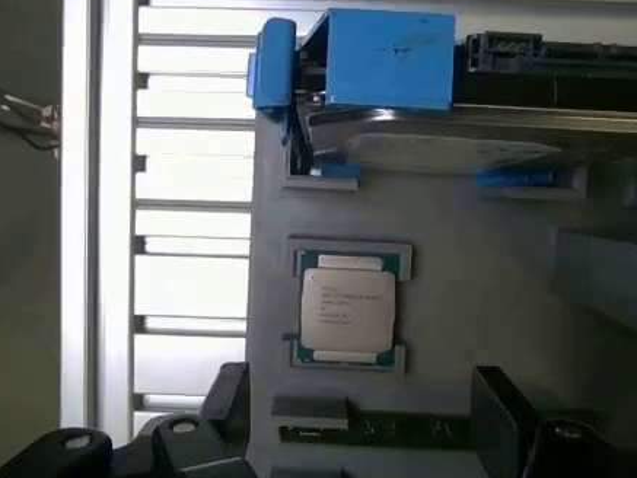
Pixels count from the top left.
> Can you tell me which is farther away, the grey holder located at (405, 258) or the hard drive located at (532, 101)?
The grey holder.
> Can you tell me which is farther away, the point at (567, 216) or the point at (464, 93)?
The point at (567, 216).
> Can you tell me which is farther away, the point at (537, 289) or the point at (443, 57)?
The point at (537, 289).
